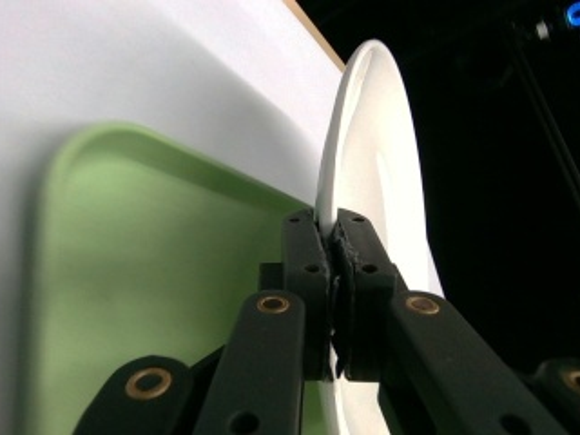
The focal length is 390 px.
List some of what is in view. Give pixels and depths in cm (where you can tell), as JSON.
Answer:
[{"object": "plate", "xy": [376, 164]}, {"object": "tray", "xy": [129, 272], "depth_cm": 13.6}]

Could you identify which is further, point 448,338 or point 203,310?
point 203,310

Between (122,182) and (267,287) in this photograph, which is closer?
(267,287)

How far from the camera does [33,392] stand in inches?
3.94

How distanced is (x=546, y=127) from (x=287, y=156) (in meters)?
1.316

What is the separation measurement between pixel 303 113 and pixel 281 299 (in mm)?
277

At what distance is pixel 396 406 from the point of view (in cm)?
7.0

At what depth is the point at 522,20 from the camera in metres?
1.424

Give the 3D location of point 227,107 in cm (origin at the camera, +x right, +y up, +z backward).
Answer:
(-3.7, 6.5, -23.1)

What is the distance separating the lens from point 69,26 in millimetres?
152

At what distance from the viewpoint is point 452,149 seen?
4.576ft

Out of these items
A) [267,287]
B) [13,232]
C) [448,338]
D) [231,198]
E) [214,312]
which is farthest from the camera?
[231,198]

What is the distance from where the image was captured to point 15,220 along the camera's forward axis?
0.113 meters

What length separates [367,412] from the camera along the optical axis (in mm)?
155

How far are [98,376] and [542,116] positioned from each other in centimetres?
151.9

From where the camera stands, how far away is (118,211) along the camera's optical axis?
5.51 inches

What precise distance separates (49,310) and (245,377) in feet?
0.274

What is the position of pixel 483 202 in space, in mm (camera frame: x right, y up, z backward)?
(632, 50, -1286)
